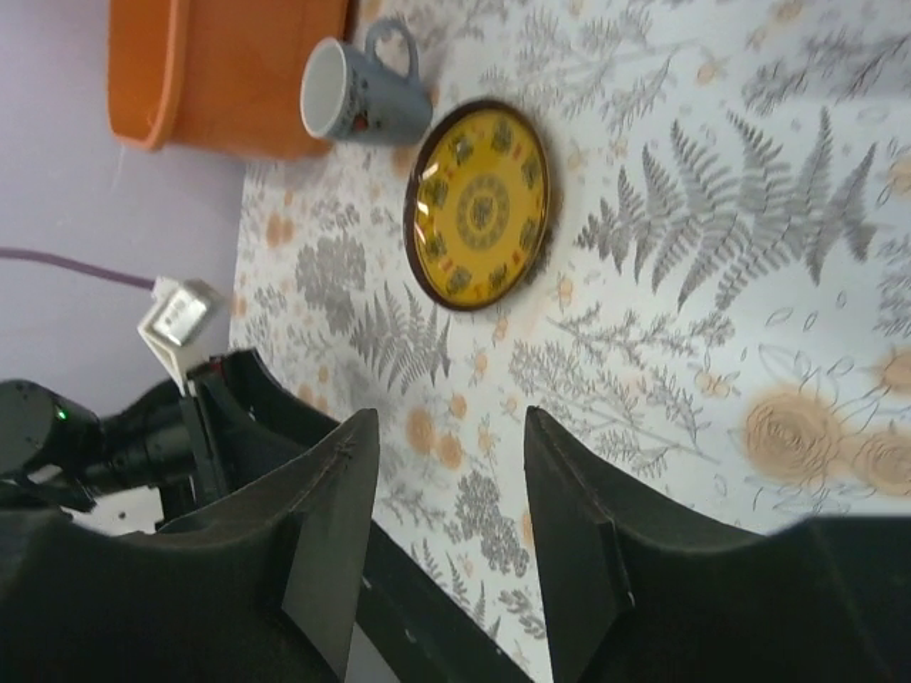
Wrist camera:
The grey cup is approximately 3.8 in in width.
